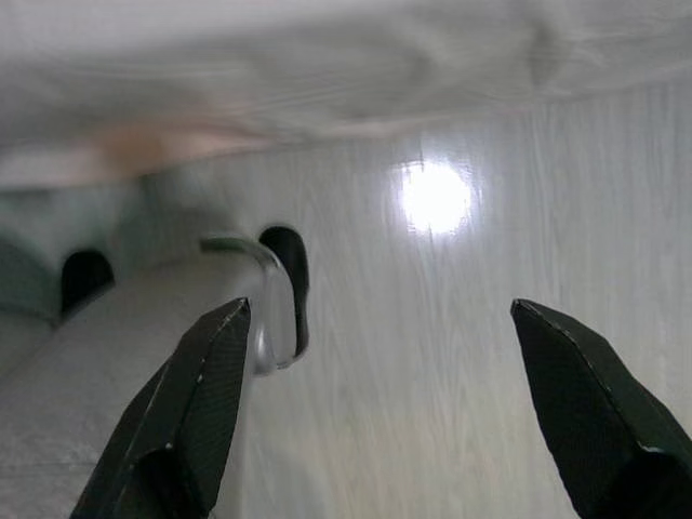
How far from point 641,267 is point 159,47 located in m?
0.71

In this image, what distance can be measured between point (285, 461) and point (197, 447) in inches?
26.61

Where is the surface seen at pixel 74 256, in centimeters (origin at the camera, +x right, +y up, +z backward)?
(-36.2, -0.4, -58.1)

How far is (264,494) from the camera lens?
2.268 ft

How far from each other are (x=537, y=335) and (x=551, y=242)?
1.917ft

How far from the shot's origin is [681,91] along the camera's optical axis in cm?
60.1

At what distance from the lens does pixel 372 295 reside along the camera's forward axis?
2.028ft

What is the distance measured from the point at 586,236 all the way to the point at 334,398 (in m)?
0.45

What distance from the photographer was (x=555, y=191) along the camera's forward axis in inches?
24.32

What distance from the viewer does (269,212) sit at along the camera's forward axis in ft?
1.96

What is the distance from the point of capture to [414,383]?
66.2 cm

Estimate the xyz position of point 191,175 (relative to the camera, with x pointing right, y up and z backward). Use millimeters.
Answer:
(-202, 104, -578)

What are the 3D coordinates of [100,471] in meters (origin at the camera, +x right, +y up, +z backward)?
(-0.036, -0.033, -0.065)

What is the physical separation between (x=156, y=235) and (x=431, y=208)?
0.38m

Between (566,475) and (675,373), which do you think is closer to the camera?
(566,475)

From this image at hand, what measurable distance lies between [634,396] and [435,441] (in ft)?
2.21

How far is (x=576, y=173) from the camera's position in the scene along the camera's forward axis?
612 mm

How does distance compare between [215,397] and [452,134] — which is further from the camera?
[452,134]

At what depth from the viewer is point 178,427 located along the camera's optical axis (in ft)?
0.23

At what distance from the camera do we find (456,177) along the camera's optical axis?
0.60 meters

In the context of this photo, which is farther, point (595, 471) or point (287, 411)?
point (287, 411)
